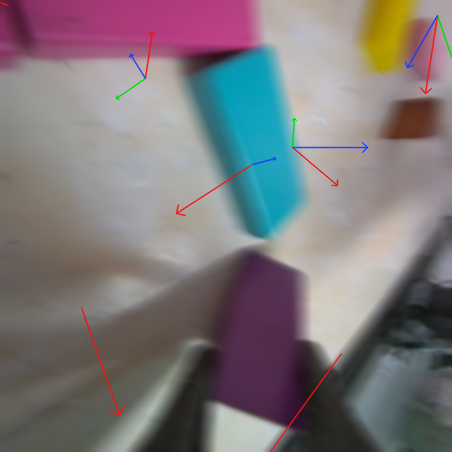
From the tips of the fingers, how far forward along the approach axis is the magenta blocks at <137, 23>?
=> 6 mm
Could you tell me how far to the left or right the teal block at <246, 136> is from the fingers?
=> 1 mm left
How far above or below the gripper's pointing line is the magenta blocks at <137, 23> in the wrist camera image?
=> 99 mm up
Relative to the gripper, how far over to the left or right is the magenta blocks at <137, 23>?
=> 25 mm left
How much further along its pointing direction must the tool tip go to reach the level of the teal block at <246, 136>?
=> 25 mm
